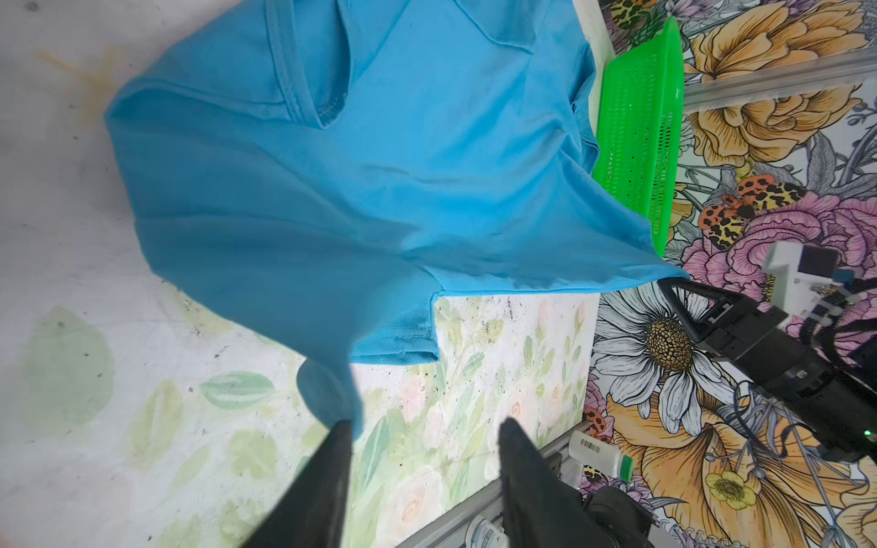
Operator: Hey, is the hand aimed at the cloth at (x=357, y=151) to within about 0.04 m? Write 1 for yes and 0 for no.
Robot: 0
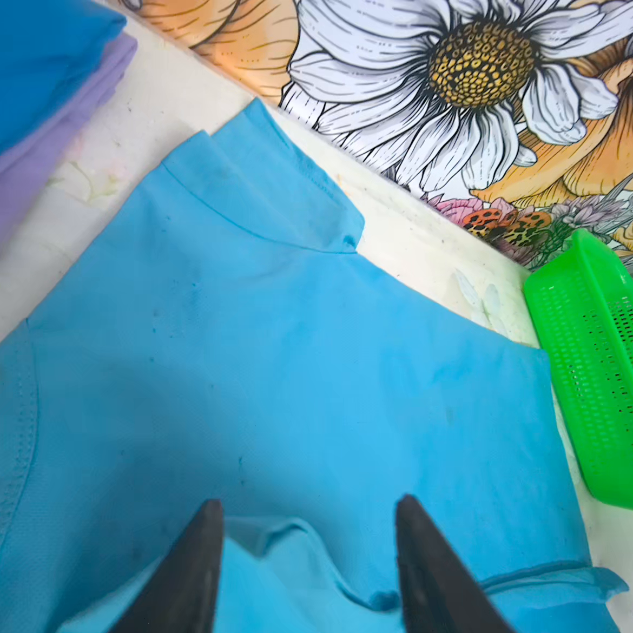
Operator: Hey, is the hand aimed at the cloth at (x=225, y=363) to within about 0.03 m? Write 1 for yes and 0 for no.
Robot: 0
